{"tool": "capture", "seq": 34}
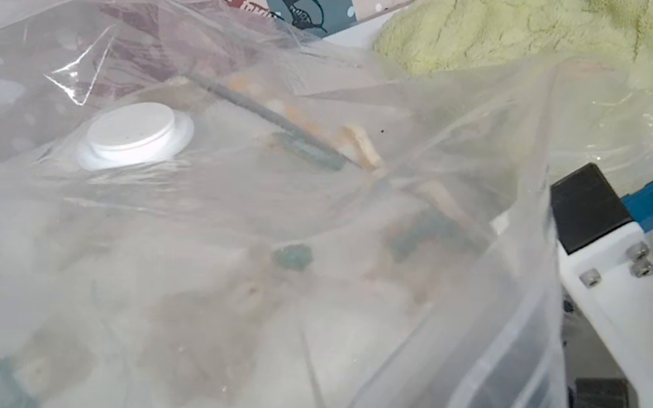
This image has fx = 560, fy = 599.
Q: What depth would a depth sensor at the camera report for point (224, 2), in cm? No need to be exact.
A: Roughly 58 cm.
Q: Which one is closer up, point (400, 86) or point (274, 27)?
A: That's point (400, 86).
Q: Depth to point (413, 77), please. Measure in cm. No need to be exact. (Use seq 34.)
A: Around 47 cm.
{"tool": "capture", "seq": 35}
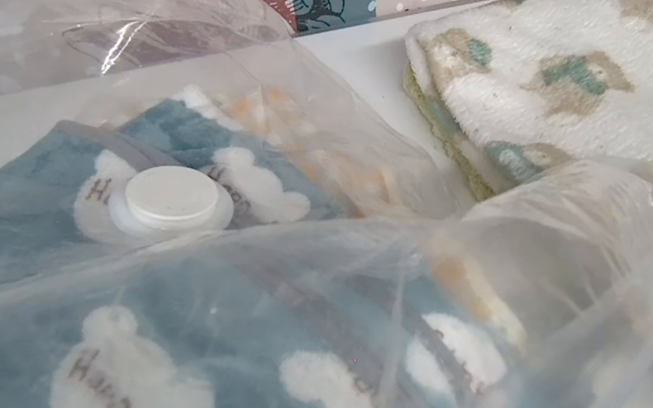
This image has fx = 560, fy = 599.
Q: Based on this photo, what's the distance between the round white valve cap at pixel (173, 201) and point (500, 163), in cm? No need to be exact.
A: Straight line: 21 cm.
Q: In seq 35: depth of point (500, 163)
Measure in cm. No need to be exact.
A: That's 37 cm.
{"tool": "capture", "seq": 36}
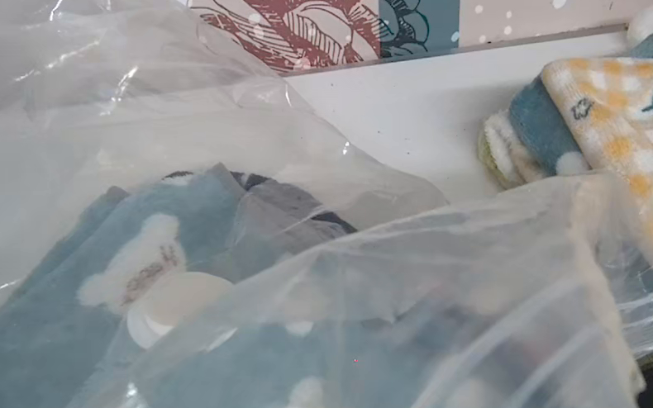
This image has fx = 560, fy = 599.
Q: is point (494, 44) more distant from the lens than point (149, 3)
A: Yes.
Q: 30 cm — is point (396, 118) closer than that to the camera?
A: No.
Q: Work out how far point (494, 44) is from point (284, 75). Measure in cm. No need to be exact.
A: 24 cm
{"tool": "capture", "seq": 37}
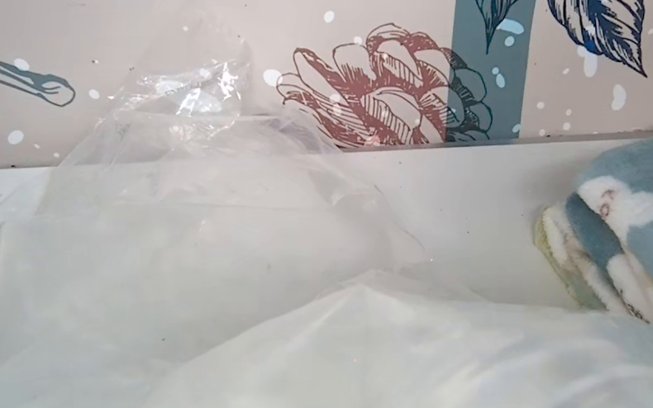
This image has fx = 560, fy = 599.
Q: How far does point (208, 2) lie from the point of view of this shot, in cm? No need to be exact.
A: About 55 cm.
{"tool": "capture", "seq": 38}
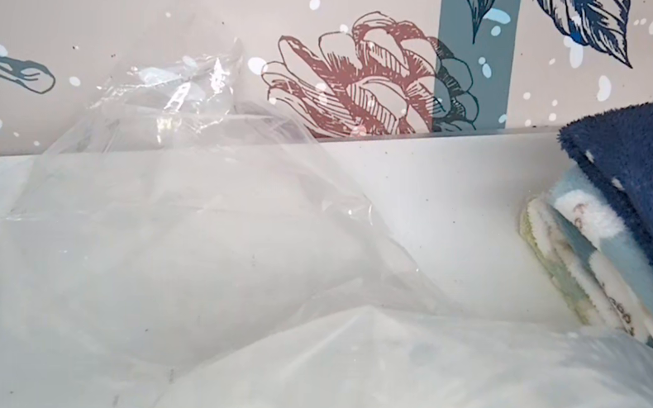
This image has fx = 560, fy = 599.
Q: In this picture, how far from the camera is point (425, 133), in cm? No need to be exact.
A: Depth: 64 cm.
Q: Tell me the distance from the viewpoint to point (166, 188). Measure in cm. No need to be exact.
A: It's 55 cm away.
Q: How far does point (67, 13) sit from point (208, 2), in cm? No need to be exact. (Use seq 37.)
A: 13 cm
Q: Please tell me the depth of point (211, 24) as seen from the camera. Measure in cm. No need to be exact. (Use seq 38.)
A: I'd say 56 cm.
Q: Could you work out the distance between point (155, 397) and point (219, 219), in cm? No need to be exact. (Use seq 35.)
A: About 10 cm apart.
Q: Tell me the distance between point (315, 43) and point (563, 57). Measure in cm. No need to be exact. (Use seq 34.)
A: My estimate is 25 cm.
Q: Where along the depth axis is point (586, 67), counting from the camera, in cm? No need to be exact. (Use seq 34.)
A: It's 42 cm away.
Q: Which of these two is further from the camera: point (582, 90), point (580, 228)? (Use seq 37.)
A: Point (582, 90) is the more distant one.
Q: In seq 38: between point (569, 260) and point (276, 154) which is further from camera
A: Point (276, 154).
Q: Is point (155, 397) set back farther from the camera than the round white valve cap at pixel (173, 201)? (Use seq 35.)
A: No.
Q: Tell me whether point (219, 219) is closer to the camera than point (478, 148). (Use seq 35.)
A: Yes.
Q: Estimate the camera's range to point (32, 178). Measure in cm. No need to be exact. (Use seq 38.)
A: Point (32, 178) sits about 56 cm away.
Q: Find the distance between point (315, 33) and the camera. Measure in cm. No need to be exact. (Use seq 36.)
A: Its depth is about 58 cm.
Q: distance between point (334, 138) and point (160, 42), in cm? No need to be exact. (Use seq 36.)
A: About 19 cm.
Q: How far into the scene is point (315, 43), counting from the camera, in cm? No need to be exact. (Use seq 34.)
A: I'd estimate 59 cm.
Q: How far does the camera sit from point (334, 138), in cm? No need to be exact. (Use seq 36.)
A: 50 cm.
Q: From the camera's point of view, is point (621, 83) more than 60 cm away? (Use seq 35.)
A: No.
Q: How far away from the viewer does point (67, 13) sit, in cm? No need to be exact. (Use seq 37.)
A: About 55 cm from the camera.
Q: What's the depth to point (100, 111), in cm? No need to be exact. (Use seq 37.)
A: Somewhere near 61 cm.
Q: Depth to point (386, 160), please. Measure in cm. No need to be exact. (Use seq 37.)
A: 59 cm, roughly.
